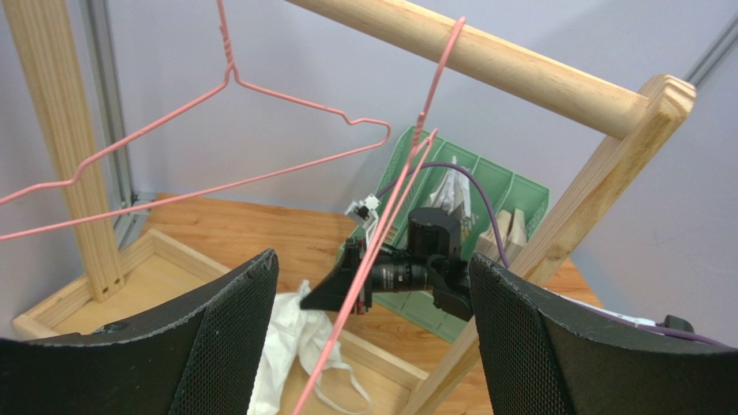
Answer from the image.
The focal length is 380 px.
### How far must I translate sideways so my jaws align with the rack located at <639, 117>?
0.159 metres to the right, roughly.

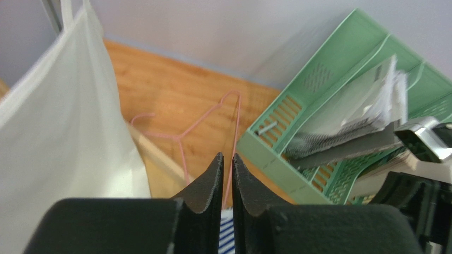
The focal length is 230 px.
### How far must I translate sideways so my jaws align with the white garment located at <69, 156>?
0.181 metres to the left, roughly.

